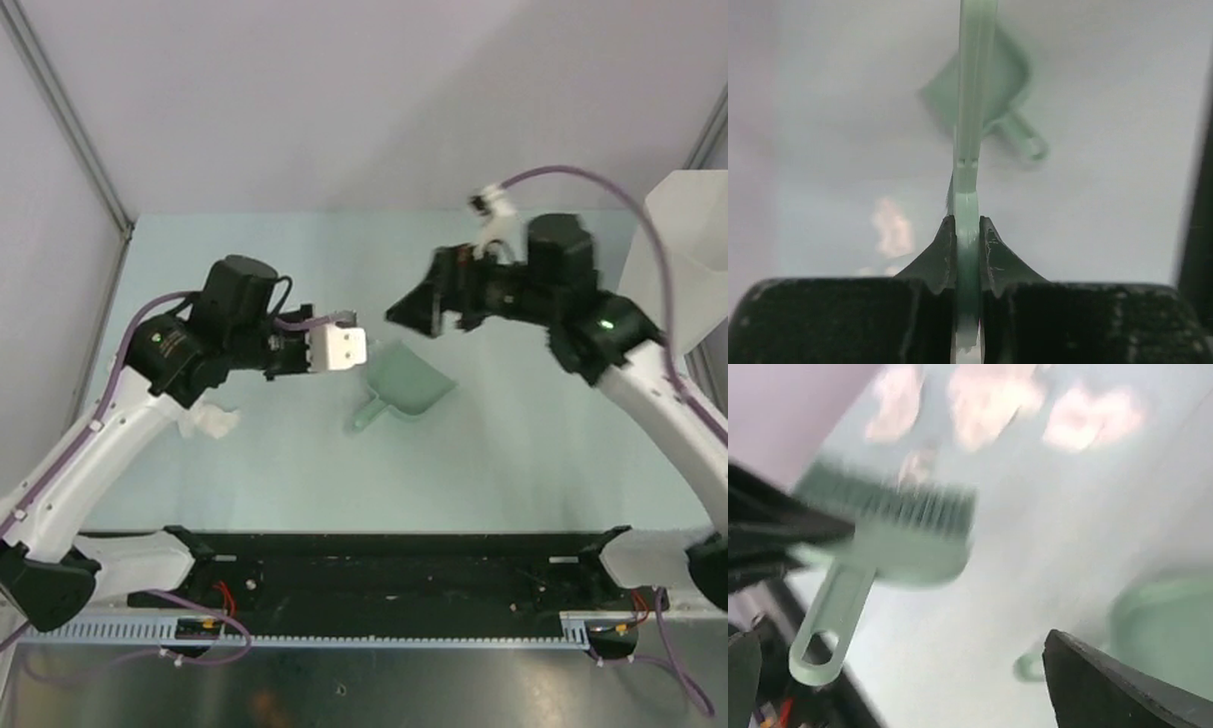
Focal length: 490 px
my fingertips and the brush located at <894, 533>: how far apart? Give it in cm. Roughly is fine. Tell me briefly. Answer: That's about 13 centimeters.
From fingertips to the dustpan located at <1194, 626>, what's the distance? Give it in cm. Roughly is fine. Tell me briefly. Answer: 35 centimeters.
